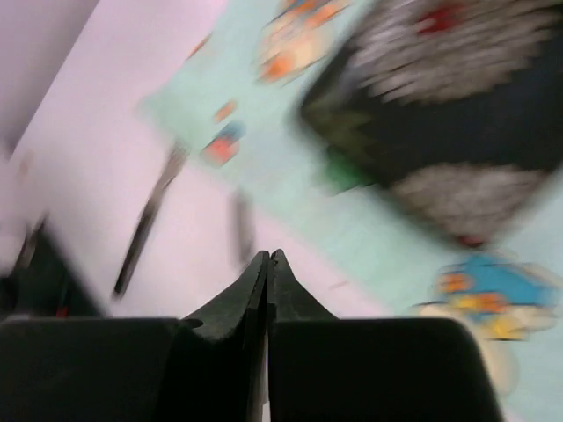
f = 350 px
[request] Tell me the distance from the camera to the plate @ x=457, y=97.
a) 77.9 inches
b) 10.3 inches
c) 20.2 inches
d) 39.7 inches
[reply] b
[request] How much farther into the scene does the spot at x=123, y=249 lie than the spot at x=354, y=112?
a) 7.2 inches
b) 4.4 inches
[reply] b
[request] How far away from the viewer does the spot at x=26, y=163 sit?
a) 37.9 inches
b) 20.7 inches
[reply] b
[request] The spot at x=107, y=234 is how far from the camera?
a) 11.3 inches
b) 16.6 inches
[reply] b
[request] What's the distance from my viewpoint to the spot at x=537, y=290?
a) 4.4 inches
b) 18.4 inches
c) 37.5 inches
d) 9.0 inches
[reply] d
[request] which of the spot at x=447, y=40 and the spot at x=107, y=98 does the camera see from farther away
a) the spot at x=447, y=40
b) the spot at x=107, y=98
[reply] b
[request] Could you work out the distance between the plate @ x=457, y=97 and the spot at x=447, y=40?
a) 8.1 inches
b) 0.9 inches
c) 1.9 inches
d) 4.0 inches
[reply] c
